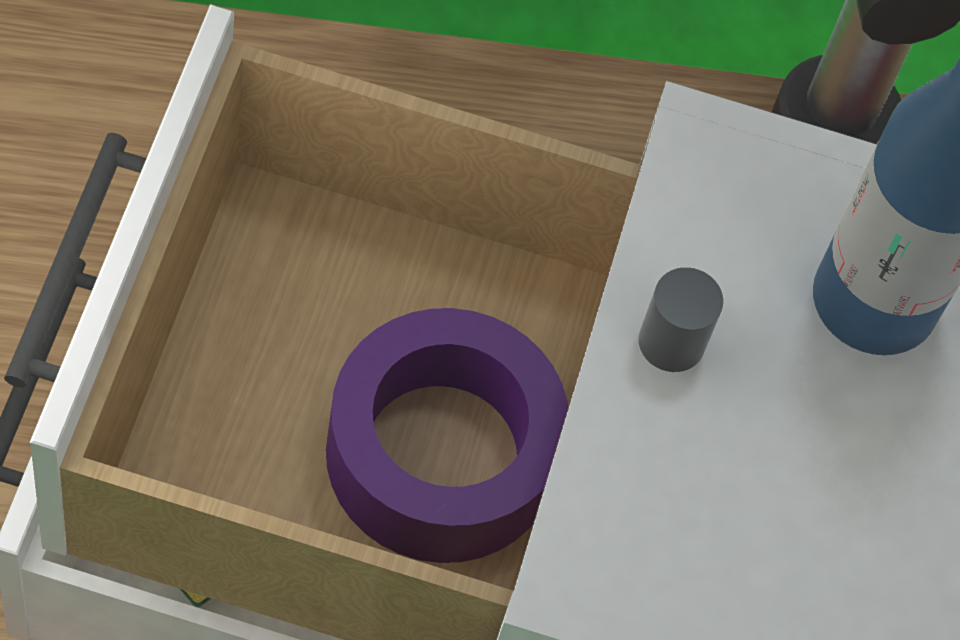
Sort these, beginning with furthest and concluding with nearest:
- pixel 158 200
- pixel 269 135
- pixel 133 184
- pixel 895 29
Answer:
pixel 133 184 → pixel 895 29 → pixel 269 135 → pixel 158 200

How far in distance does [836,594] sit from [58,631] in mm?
440

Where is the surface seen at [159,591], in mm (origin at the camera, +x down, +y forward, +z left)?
(146, 1382, 173)

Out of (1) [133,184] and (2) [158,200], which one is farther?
(1) [133,184]

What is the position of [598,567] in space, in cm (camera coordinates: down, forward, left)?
(10.7, 110.9, -5.1)

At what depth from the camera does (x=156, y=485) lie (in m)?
1.147

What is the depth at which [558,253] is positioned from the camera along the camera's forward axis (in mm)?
1331

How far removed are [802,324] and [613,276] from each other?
0.089 metres

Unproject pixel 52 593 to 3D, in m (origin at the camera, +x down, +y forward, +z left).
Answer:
(0.138, 1.292, 0.216)

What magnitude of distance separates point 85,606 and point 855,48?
54.0cm

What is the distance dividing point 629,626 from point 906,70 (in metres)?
1.602

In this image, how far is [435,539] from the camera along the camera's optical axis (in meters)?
1.227

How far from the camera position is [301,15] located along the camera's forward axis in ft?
8.393

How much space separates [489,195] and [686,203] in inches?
5.44

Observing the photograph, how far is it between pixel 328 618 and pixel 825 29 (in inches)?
60.37

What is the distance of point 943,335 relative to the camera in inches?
46.45

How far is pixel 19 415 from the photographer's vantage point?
53.12 inches

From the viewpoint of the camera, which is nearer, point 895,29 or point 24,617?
point 24,617

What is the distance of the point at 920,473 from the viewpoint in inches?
45.13

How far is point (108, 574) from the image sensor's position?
4.537 ft

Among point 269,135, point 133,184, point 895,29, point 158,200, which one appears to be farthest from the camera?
point 133,184

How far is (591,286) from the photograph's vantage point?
1332mm

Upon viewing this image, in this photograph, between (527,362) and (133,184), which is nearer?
(527,362)
